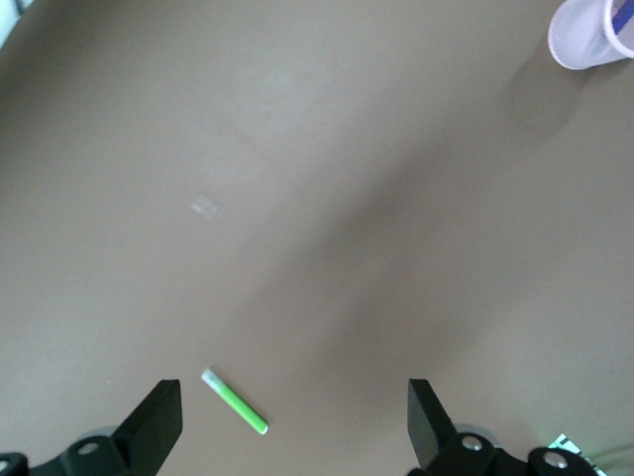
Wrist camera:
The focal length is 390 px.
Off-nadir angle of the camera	14°
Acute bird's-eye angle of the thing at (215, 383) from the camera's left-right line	50°
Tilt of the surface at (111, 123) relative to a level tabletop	0°
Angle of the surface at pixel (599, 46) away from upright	11°
